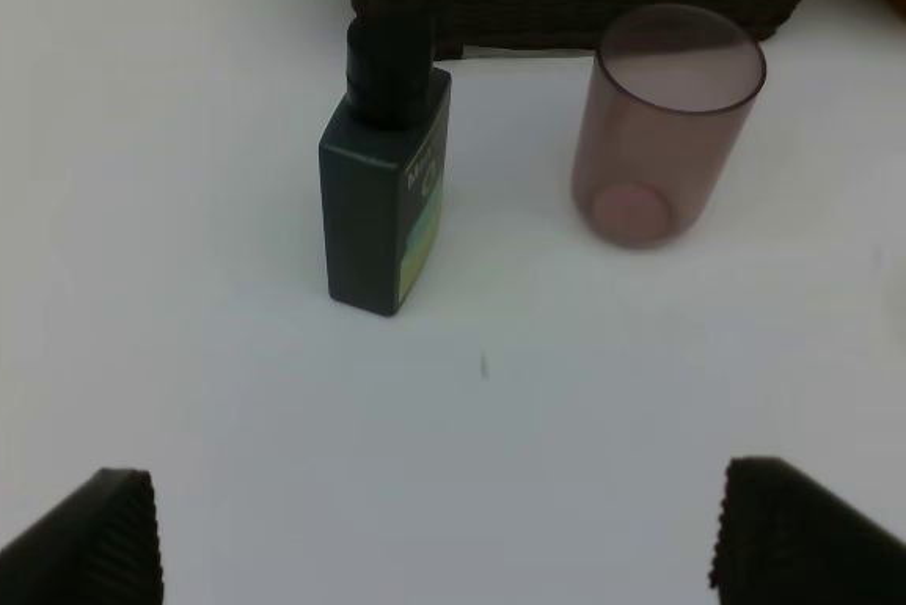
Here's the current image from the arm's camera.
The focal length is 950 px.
Compared with the fingertips, the mauve cup sits off to the side by 11 centimetres to the right.
The z-distance from the camera to the bottle is 35 centimetres.
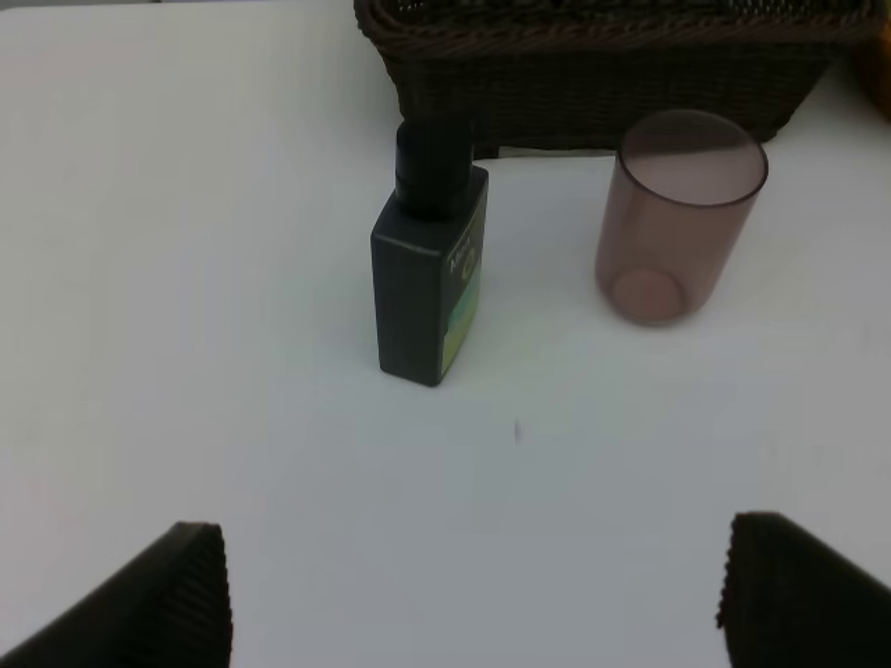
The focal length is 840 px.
Compared with the fingertips, the mauve cup sits off to the side by 11 centimetres to the right.
The z-distance from the camera to the mauve cup is 41 centimetres.
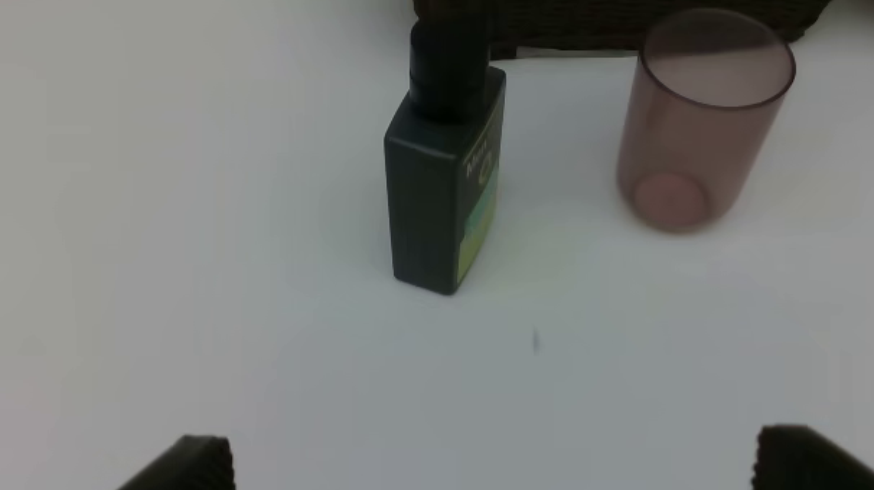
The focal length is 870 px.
Compared with the fingertips, the bottle at pixel <447, 126> sits off to the side by 1 centimetre to the left.
The z-distance from the camera to the mauve cup is 42 centimetres.
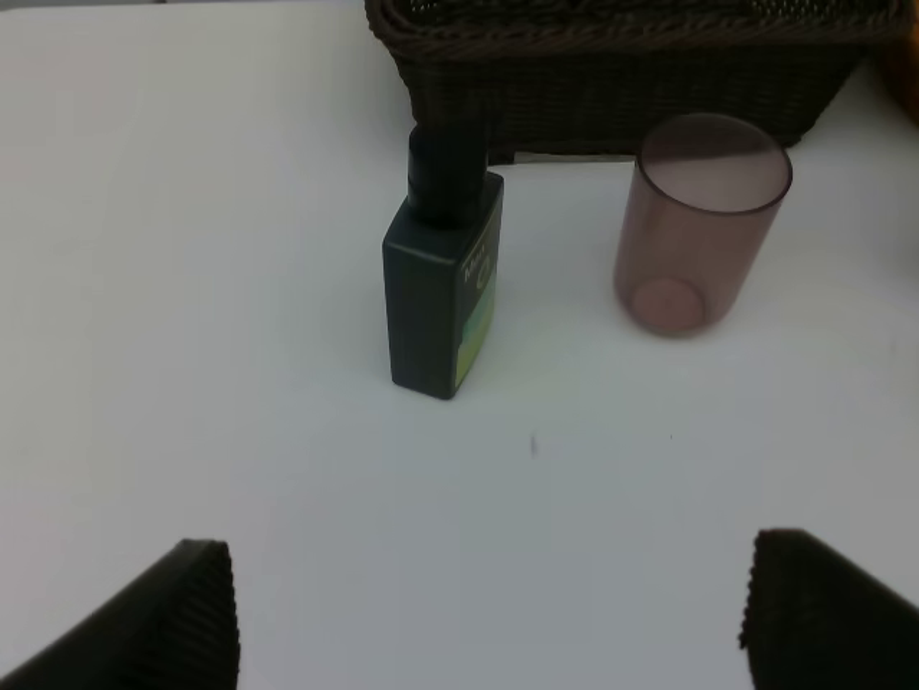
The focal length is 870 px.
Compared with the fingertips, the mauve cup sits off to the side by 11 centimetres to the right.
The z-distance from the camera to the brown basket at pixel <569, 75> is 47 centimetres.
